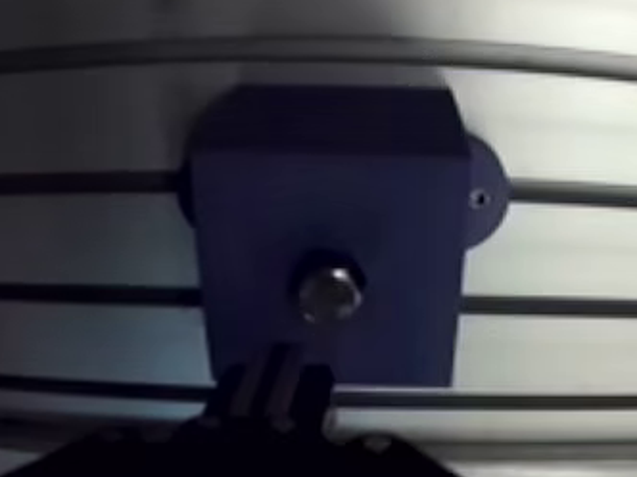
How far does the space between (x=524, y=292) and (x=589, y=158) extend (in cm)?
6.1

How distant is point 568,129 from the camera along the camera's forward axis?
0.827ft

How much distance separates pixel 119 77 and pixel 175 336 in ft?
0.37

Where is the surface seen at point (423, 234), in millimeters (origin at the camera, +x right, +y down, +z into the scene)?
(28, -1, 198)

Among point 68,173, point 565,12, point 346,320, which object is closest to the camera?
point 346,320

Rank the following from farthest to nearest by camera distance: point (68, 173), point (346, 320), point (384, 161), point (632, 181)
point (68, 173)
point (632, 181)
point (346, 320)
point (384, 161)

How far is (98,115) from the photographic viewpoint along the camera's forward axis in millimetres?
264

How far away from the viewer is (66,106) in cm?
26.4

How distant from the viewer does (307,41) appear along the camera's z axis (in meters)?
0.25

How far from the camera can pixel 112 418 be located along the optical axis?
0.33 meters

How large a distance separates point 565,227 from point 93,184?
0.18m

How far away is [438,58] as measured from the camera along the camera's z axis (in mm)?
251

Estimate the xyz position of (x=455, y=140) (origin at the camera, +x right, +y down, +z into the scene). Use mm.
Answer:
(38, -27, 201)

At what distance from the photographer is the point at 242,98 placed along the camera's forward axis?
238mm

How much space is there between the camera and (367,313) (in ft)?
0.69

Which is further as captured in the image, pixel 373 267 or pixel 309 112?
pixel 309 112

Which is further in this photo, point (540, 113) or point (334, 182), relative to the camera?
point (540, 113)

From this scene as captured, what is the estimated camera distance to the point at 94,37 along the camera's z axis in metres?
0.25

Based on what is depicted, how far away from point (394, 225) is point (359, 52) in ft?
0.27

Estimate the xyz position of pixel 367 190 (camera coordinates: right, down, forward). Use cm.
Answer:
(1.3, -1.3, 19.5)

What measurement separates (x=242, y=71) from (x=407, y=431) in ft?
0.57

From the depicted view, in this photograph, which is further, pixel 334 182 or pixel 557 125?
pixel 557 125

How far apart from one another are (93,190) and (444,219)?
0.495 ft
